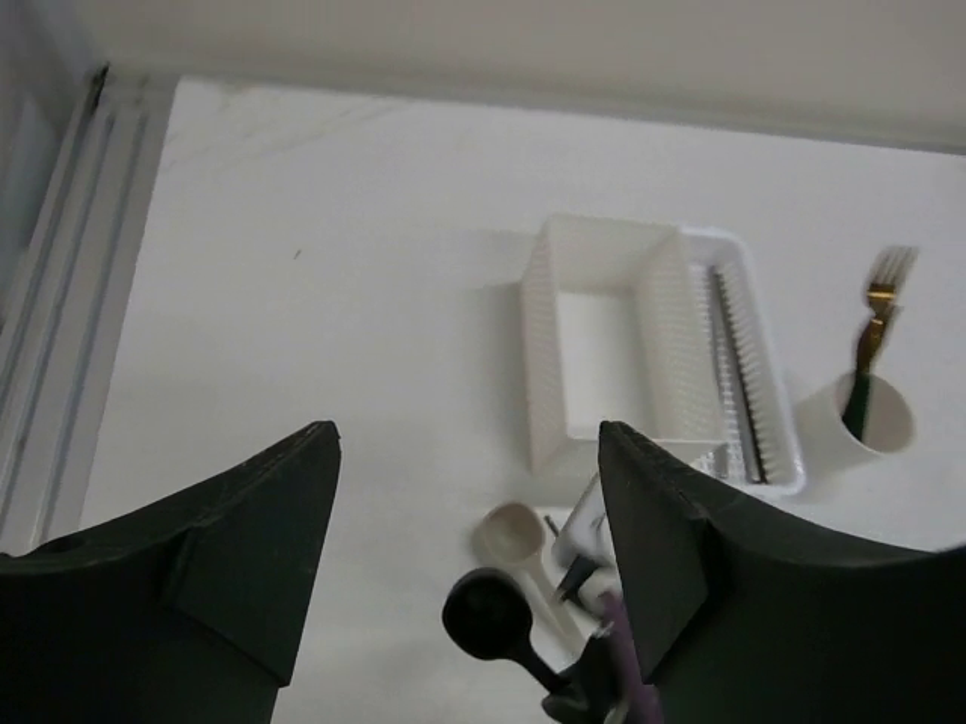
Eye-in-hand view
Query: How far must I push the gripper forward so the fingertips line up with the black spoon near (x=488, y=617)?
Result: around 1.4 centimetres
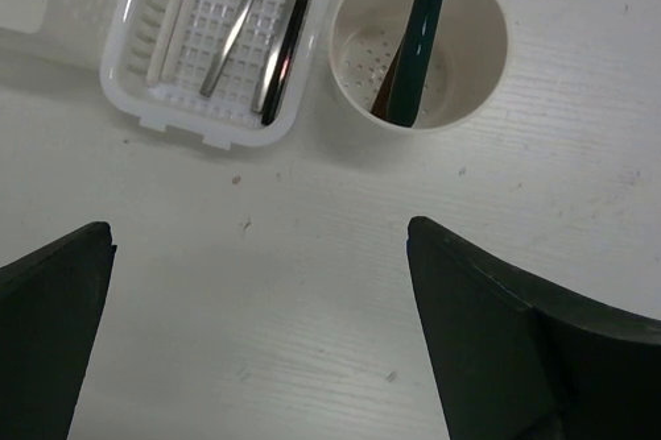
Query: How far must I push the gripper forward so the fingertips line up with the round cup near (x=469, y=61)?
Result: around 12.2 centimetres
